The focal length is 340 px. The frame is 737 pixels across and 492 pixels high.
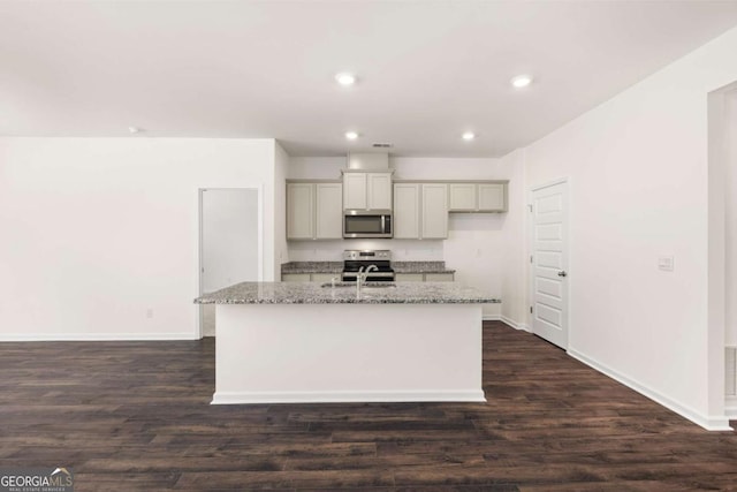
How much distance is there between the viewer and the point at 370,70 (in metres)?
2.67

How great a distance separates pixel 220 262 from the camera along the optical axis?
750 centimetres

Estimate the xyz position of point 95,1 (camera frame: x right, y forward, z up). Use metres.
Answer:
(-1.56, 1.93, 1.39)

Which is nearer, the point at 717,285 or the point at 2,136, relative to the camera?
the point at 717,285

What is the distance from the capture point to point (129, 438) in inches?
88.2

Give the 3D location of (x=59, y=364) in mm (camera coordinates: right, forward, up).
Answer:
(-3273, 3576, -1256)

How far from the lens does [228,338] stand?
9.07 feet

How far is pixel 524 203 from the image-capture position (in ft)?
16.2

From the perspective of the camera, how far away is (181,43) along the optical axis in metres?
2.31

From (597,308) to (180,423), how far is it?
3.88 meters

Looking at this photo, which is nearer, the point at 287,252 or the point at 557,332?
the point at 557,332

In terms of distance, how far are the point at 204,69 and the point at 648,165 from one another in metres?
3.73

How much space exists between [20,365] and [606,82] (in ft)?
20.7

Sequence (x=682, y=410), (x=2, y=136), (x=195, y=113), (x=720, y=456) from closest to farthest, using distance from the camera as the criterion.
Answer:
(x=720, y=456)
(x=682, y=410)
(x=195, y=113)
(x=2, y=136)

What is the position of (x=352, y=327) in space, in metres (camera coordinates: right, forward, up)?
(-0.13, 2.78, -0.67)

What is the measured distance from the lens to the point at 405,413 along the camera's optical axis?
258 centimetres

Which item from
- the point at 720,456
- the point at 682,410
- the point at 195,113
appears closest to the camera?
the point at 720,456

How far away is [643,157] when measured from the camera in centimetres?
290

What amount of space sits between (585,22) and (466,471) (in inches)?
109

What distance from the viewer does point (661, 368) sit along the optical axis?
272 centimetres

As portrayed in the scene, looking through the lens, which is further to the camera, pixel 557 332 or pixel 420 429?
pixel 557 332

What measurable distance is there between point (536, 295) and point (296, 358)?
3.50 metres

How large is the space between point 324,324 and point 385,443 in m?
0.98
